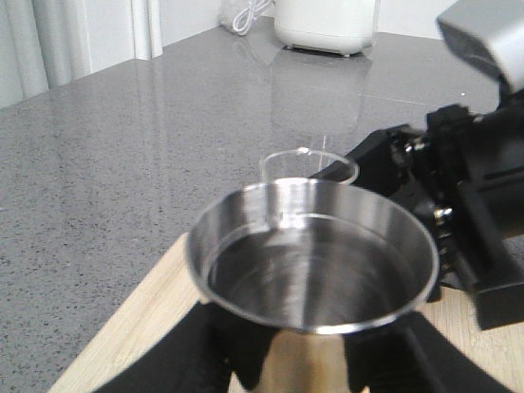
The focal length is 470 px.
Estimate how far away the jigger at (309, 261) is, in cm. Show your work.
Physical size ≈ 4.9 cm
Endpoints: (234, 373), (359, 188)
Apparent size = √((359 − 234)² + (373 − 188)²) = 223 px
Depth = focal length × physical size / apparent size = 470 × 4.9 / 223 = 10.3 cm
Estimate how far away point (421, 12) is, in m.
1.214
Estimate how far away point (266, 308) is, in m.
0.112
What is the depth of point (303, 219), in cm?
11.1
